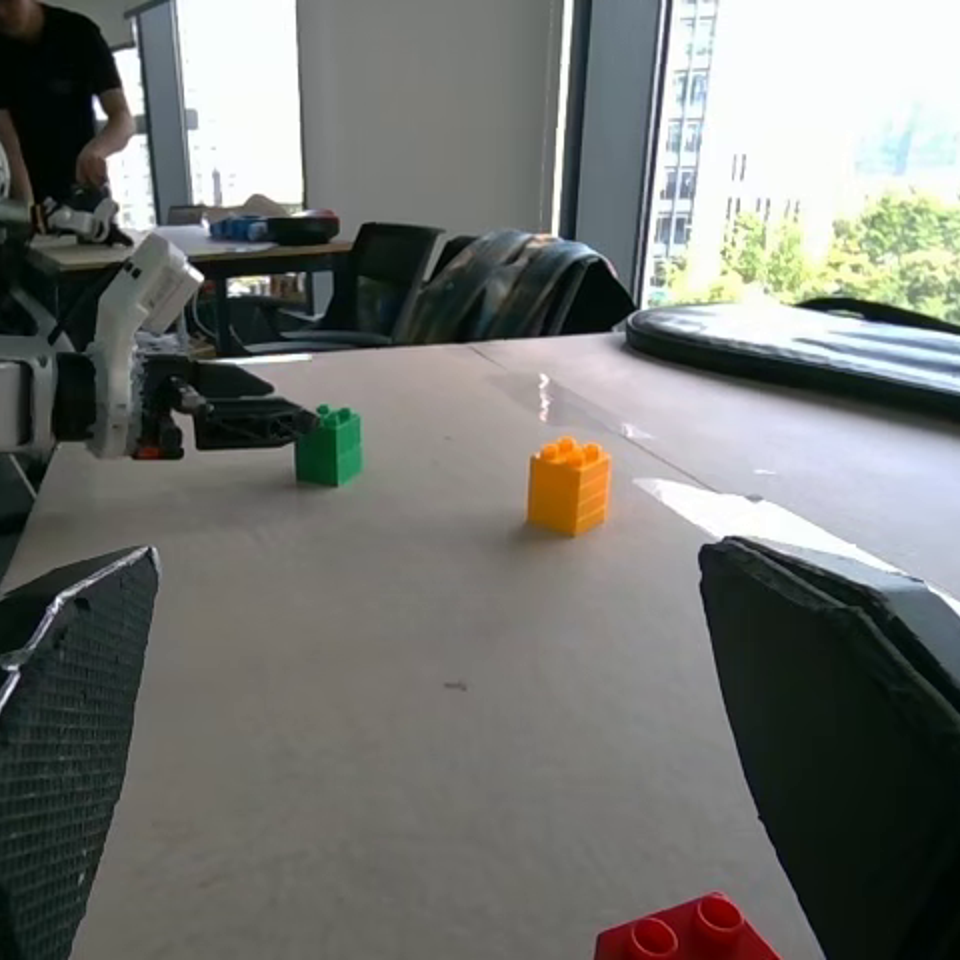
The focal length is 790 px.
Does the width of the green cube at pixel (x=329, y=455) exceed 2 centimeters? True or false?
true
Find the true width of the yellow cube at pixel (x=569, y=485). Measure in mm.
Probably around 40 millimeters.
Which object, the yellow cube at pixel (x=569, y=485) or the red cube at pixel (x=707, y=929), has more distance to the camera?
The yellow cube, by depth.
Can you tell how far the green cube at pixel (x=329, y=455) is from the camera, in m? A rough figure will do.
It's about 0.47 meters away.
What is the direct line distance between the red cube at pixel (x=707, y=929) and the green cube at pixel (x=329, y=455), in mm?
They're about 344 millimeters apart.
